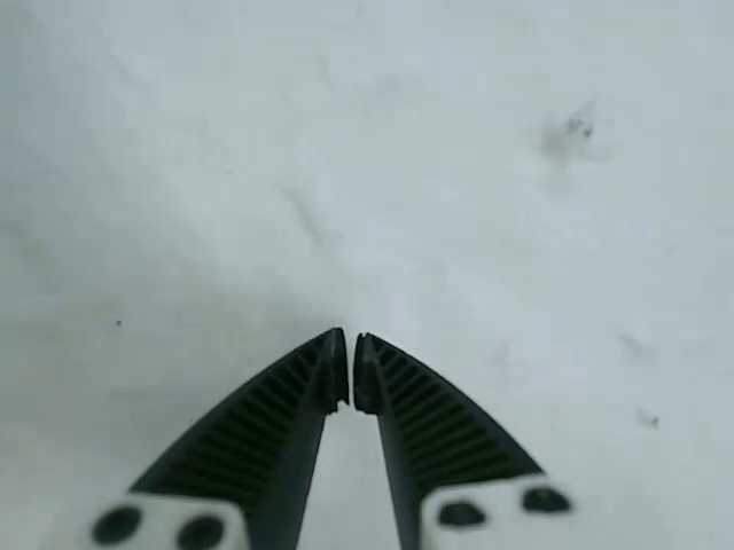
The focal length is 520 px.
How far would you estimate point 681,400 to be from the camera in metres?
0.15

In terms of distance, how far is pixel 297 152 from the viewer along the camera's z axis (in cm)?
12.2

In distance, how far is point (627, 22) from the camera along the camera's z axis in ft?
0.42

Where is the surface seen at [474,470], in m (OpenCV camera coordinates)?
(0.018, 0.033, 0.085)

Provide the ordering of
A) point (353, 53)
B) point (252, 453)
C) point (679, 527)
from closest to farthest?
1. point (252, 453)
2. point (353, 53)
3. point (679, 527)

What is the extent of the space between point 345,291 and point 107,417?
70mm

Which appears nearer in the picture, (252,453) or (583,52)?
(252,453)

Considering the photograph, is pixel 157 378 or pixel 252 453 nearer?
pixel 252 453

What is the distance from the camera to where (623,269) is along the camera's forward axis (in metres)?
0.14

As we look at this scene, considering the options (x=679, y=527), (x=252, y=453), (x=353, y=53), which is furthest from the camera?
(x=679, y=527)

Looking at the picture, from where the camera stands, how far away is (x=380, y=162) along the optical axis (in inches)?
4.93

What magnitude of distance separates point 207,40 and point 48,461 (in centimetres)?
11.4

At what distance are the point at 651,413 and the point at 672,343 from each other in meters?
0.02

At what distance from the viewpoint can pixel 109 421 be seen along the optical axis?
0.14 metres

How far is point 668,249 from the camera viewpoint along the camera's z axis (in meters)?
0.14

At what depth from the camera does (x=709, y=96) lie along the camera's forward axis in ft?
0.44

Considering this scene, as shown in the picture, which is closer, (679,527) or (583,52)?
(583,52)

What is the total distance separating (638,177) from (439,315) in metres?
0.06

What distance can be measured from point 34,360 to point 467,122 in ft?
0.40

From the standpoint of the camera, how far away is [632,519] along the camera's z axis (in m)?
0.16

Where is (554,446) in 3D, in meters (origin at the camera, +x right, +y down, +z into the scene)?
(0.056, 0.052, 0.150)

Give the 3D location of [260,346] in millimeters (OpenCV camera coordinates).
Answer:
(-26, 21, 136)

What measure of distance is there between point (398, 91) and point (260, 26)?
34mm
